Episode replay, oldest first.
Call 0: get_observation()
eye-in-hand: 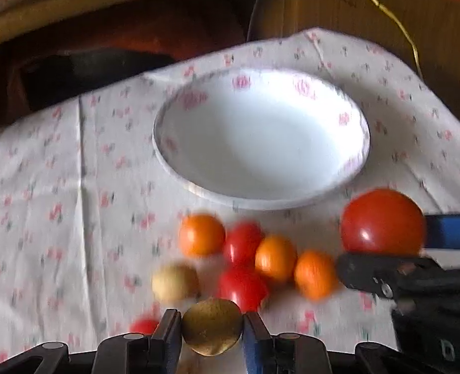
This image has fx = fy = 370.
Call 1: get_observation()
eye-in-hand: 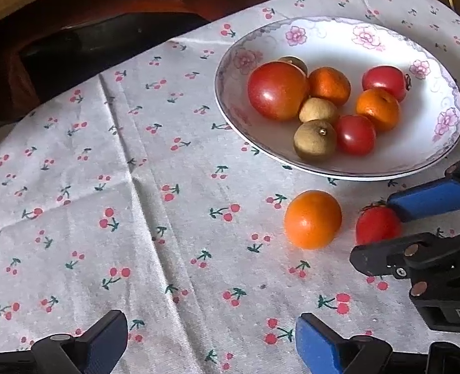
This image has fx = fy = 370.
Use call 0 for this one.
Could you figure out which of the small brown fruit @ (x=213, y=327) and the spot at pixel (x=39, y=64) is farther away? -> spot at pixel (x=39, y=64)
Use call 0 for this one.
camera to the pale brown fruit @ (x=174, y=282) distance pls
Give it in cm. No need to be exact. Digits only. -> 22
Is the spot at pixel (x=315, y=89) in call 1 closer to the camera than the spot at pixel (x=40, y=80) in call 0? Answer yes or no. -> yes
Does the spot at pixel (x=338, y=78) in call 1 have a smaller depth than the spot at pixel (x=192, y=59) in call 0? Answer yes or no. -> yes
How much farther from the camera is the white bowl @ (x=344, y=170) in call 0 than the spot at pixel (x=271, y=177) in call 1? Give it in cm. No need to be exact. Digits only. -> 4
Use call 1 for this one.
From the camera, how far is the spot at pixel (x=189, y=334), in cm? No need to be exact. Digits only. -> 19
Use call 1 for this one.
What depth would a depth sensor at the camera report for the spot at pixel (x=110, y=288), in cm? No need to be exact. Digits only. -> 21
